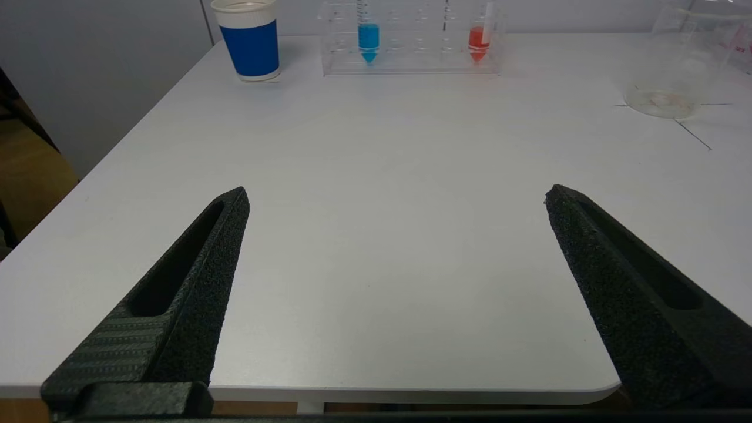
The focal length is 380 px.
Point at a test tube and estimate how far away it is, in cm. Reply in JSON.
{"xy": [366, 25], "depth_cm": 49.1}
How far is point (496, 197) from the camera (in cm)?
31.7
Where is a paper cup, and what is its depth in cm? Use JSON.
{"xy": [247, 18], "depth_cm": 44.5}
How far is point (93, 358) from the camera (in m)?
0.065
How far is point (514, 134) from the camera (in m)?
0.391
